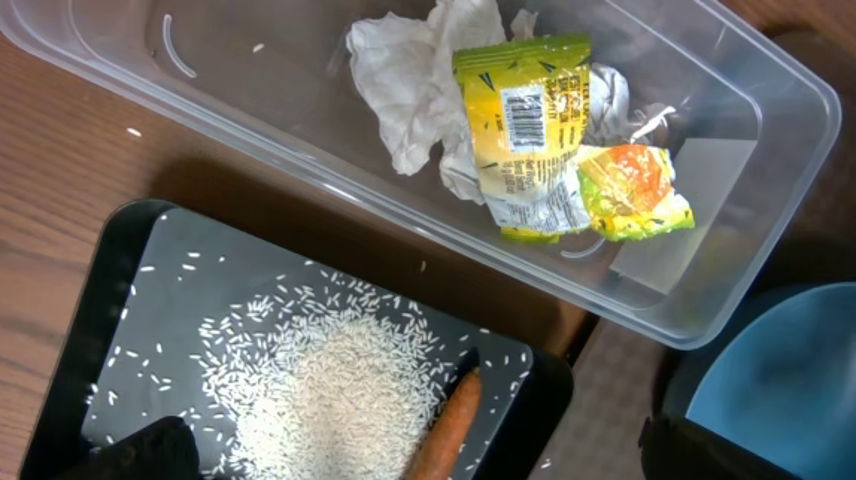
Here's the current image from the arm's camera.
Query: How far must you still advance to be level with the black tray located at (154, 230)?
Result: 17.7 cm forward.
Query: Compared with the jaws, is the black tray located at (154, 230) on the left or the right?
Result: Left, no doubt.
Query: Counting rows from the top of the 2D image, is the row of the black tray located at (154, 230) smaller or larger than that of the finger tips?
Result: The row number is smaller for the black tray located at (154, 230).
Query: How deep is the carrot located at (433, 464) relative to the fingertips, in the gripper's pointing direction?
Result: 15.3 cm forward.
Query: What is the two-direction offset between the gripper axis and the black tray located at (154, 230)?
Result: It's 14.3 cm left and 2.5 cm down.
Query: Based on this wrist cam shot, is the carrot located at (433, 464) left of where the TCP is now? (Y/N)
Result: N.
